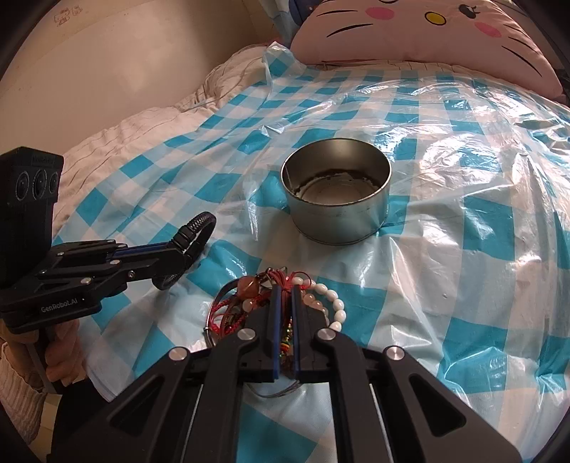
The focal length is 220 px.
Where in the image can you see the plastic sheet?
(480, 232)

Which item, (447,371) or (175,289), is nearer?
(447,371)

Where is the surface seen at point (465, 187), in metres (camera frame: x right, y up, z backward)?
(0.176, 0.051, -0.158)

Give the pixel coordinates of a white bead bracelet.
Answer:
(329, 301)

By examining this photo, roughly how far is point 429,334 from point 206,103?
71.4cm

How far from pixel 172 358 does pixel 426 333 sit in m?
0.141

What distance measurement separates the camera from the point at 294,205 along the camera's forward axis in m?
0.174

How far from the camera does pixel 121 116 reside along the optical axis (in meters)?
0.505

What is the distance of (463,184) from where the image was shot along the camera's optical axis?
0.161 m

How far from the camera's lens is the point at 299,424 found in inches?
3.59

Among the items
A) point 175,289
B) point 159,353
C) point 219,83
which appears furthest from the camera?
point 219,83

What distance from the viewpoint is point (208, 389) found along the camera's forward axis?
0.170 feet

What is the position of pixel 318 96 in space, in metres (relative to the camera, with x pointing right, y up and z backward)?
(0.082, 0.364, -0.470)

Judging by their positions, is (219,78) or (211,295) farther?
(219,78)

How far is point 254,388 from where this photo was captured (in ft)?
0.377

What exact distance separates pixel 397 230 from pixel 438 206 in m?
0.050

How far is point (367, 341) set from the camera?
12.1cm

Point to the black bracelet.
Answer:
[198,228]

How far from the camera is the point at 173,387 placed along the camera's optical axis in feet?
0.163

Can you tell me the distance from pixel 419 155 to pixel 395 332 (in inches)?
7.96
